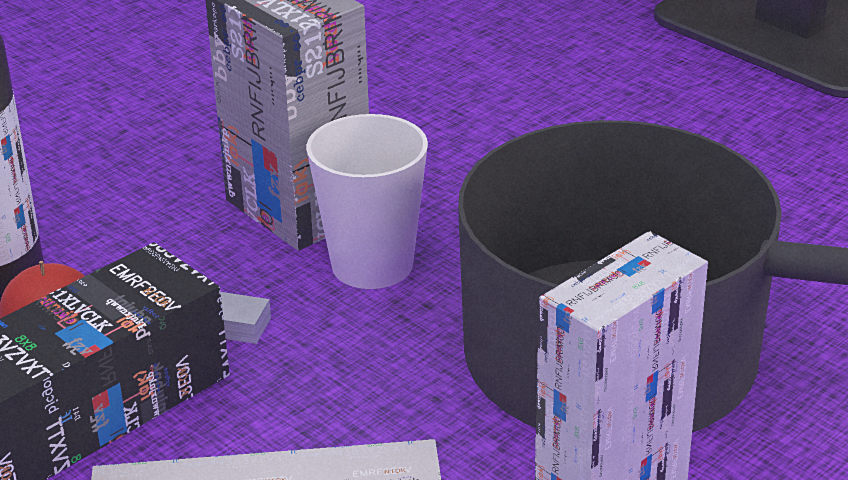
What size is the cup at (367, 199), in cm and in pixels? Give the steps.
Physical span ≈ 12.1 cm
Endpoints: (367, 114), (367, 288)
Apparent span = 288 - 114 = 174 px
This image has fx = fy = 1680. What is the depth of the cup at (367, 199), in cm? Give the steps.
Distance from the camera = focal length * physical span / apparent span = 1680 * 12.1 / 174 = 116.8 cm
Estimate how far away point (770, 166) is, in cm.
129.0
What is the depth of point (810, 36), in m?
1.441
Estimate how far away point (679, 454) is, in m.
0.931
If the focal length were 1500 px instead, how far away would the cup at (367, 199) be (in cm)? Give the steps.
Distance from the camera = focal length * physical span / apparent span = 1500 * 12.1 / 174 = 104.3 cm
